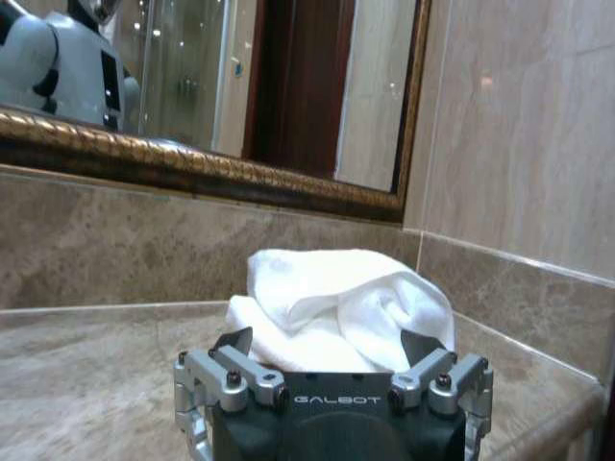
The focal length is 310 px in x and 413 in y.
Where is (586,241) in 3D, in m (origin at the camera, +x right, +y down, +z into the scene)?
(0.436, 0.007, 0.490)

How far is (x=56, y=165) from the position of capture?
14.22 inches

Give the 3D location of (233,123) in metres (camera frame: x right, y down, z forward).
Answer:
(-0.416, -0.456, 1.699)

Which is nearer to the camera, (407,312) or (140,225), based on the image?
(407,312)

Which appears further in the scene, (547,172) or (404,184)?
(404,184)

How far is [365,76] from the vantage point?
0.908m

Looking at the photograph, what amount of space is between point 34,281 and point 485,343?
637mm

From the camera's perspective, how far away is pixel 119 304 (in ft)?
1.332

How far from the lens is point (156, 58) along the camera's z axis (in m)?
1.751

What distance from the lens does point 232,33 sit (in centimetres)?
174.3

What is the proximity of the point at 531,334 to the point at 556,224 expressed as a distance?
0.146 metres

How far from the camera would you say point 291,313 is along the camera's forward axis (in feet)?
1.138

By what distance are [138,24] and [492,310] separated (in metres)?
1.924

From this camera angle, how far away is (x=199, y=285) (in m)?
0.463

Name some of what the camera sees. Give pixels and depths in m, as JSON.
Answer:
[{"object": "towel", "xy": [337, 302], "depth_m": 0.365}]

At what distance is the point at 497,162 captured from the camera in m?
0.605

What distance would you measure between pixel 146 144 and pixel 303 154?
909 mm

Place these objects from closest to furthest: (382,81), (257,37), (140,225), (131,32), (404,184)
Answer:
(140,225) → (404,184) → (382,81) → (257,37) → (131,32)
